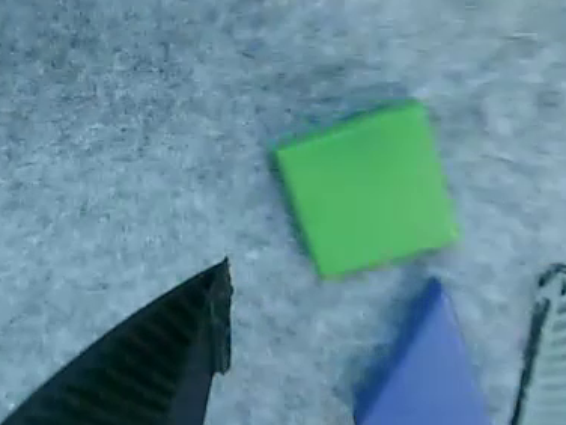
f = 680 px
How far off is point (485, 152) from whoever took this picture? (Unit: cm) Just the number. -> 16.1
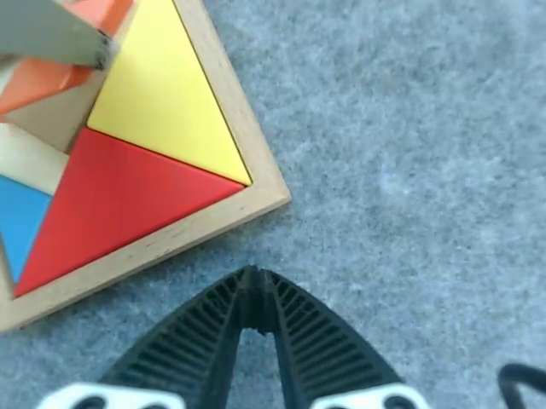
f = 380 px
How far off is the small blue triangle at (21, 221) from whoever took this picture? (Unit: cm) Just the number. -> 14.4
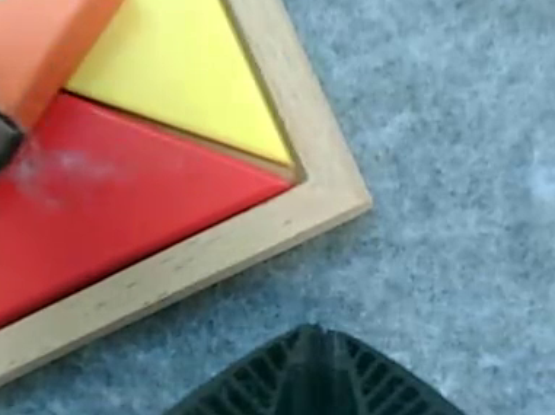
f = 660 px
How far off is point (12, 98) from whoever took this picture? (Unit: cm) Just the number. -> 14.1
